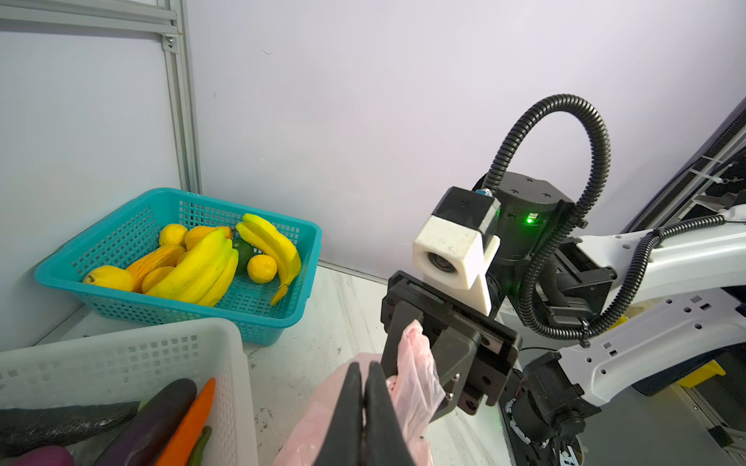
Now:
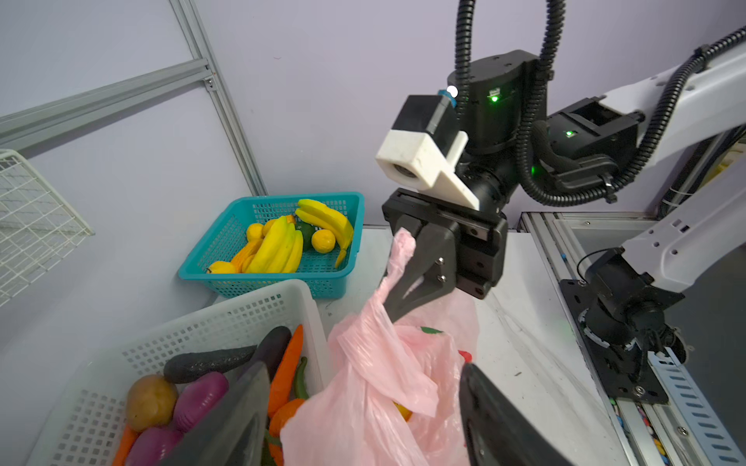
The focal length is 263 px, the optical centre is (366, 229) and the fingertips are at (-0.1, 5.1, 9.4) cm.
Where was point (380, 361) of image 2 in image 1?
out of view
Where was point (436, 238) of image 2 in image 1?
[459, 349]
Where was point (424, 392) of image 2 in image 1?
out of view
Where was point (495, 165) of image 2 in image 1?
[499, 276]
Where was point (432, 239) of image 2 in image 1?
[454, 349]
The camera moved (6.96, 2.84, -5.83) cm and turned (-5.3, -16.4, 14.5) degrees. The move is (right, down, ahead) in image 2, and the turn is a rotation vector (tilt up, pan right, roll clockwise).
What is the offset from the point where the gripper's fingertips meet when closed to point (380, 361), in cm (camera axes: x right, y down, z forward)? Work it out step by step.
Same point in image 1: out of view, so can't triangulate
Depth by eye ≈ 17.9 cm
Right of the camera ≈ 1.0 cm
Down from the camera ≈ 8.4 cm
From the fingertips = (right, down, depth) − fingertips = (1.0, 8.4, 17.9) − (-0.1, 5.1, 9.4) = (1.1, 3.3, 8.5) cm
If I closed now, would that point be between the fingertips? no
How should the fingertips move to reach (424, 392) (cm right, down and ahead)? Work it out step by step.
Same point in image 1: out of view, so can't triangulate
Depth by eye ≈ 19.1 cm
Right of the camera ≈ 4.3 cm
Down from the camera ≈ 11.1 cm
From the fingertips = (right, down, depth) − fingertips = (4.3, 11.1, 19.1) − (-0.1, 5.1, 9.4) = (4.4, 6.0, 9.7) cm
If I closed now, would that point be between the fingertips? no
